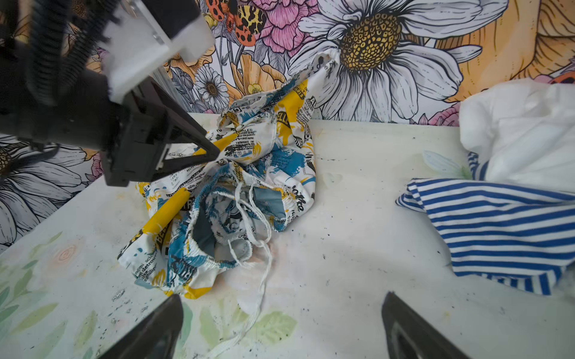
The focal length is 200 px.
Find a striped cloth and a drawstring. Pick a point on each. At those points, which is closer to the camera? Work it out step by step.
Striped cloth: at (506, 227), depth ≈ 17.2 cm
Drawstring: at (224, 345), depth ≈ 22.0 cm
Compare the depths: 17.2 < 22.0
Closer: striped cloth
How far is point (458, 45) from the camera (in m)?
0.305
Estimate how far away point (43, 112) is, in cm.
12.8
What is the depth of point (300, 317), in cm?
22.1
